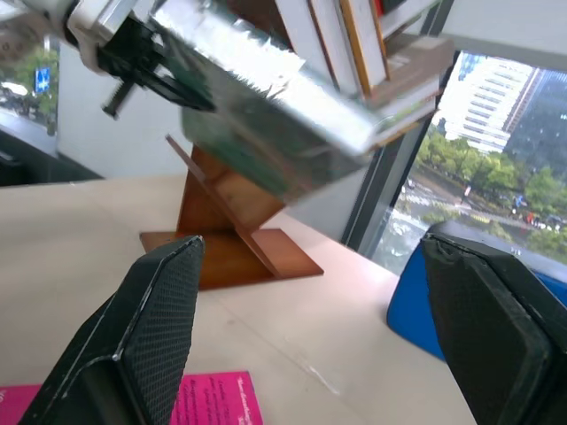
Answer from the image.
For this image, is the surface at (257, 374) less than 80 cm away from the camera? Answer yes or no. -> yes
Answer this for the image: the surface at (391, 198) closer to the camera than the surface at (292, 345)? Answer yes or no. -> no
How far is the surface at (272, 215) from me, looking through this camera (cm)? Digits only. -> 51.1
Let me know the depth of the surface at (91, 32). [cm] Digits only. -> 26.4
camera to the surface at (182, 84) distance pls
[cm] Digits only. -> 29.8
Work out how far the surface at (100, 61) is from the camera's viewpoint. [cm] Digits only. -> 30.5
